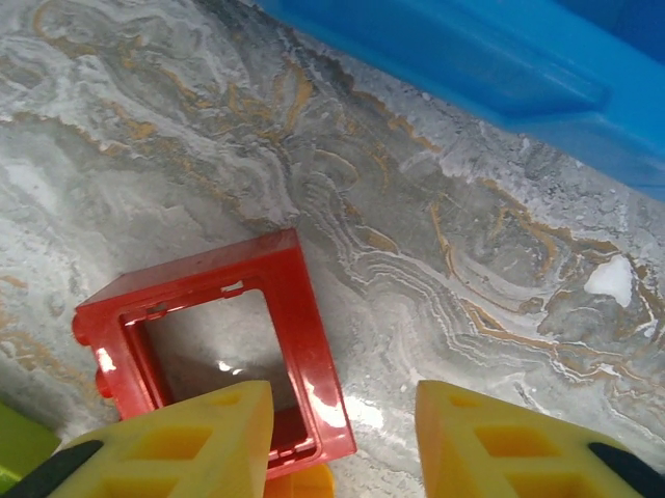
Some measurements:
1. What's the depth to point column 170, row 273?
11.5 cm
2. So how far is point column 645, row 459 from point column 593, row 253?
9.8 cm
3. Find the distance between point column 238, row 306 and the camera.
13.6 cm
